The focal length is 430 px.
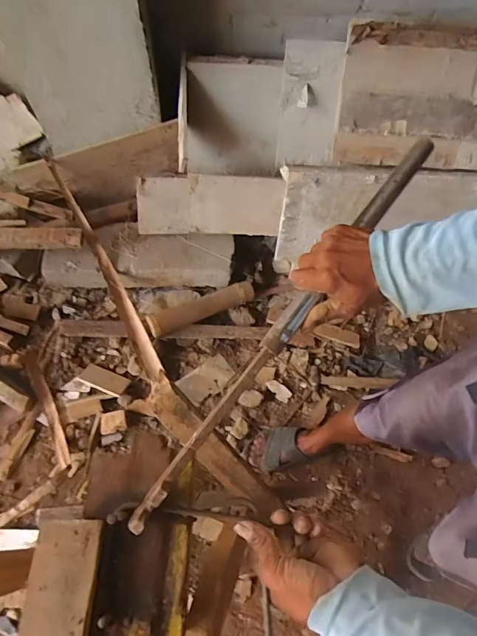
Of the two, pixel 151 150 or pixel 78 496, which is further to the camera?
pixel 151 150

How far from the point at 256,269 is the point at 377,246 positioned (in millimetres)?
1035

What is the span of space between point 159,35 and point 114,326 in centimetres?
81.3

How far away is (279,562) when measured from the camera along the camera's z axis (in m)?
0.402

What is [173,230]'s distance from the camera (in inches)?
52.84

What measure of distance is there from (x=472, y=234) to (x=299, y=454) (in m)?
0.872

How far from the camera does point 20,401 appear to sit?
1213 millimetres

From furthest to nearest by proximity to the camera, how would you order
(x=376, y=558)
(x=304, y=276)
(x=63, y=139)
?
(x=63, y=139) > (x=376, y=558) > (x=304, y=276)

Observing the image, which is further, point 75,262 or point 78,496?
point 75,262

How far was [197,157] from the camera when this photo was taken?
1.366 meters

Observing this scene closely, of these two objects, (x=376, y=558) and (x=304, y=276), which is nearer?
(x=304, y=276)

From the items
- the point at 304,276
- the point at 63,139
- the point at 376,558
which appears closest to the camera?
the point at 304,276

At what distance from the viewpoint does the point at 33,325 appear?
53.04 inches

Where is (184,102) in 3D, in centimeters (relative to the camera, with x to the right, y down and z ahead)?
(-15.8, -62.9, 125.0)

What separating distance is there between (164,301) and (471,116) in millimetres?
1057

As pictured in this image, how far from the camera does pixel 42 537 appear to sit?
0.405 m

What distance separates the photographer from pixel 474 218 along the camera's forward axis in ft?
1.375

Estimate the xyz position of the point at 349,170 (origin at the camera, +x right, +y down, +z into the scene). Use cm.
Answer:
(31.6, -42.1, 122.1)

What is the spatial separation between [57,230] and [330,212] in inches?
31.54

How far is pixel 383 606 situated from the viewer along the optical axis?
35.9 cm

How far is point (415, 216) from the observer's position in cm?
130.7

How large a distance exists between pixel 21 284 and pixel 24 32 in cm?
71.3

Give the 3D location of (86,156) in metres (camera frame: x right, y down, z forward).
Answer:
(-0.458, -0.489, 1.295)
